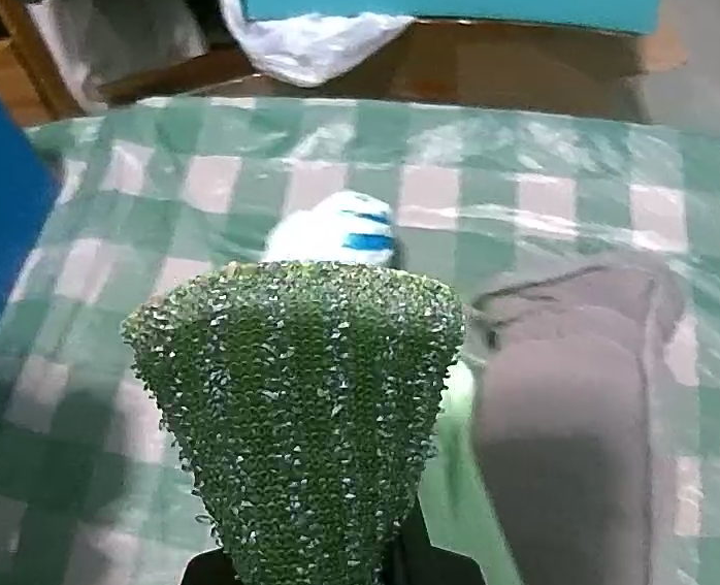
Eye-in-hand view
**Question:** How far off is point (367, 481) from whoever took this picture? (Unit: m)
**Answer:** About 0.083 metres

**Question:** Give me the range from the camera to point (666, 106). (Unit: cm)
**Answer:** About 85.0 centimetres

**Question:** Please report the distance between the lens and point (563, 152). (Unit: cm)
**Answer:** About 31.6 centimetres

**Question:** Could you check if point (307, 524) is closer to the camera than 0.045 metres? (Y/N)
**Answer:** N

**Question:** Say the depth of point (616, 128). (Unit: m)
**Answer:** About 0.313 metres

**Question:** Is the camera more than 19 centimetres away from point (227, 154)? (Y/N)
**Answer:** Y

